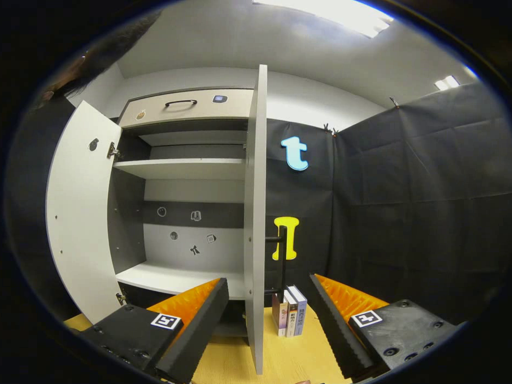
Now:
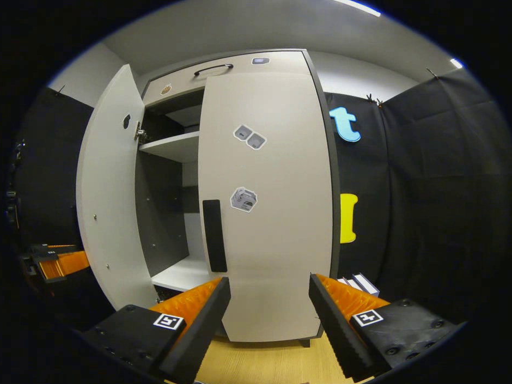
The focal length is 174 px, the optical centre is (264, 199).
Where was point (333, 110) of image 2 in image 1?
[285, 139]
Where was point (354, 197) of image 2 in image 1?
[295, 220]
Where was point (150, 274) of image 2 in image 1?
[115, 274]
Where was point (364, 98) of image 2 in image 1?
[320, 127]
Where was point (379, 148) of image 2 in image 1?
[326, 176]
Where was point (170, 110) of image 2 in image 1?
[142, 133]
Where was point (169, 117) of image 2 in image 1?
[141, 138]
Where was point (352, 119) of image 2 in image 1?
[303, 149]
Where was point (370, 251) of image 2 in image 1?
[310, 268]
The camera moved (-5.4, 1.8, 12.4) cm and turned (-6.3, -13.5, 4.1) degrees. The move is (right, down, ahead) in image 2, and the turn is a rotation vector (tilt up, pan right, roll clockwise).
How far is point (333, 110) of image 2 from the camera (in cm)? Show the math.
Match in image 1: (285, 139)
Lens distortion: too large to triangulate
Depth ≈ 88.7 cm
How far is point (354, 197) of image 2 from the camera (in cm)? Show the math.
Match in image 1: (295, 220)
Lens distortion: too large to triangulate
Depth ≈ 88.4 cm
